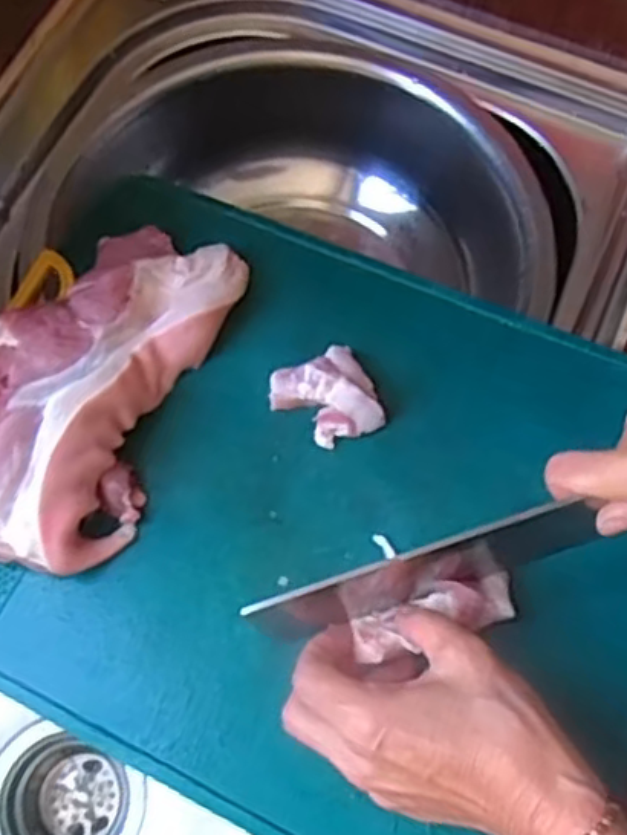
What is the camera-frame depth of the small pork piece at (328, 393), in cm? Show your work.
Opposite edges: (270, 409), (362, 368)
Real span parallel to the image plane ≈ 5.4 cm
Apparent span = √((362 − 270)² + (409 − 368)²) = 101 px
Focal length ≈ 880 px
Distance = focal length × real span / apparent span = 880 × 5.4 / 101 = 47.0 cm
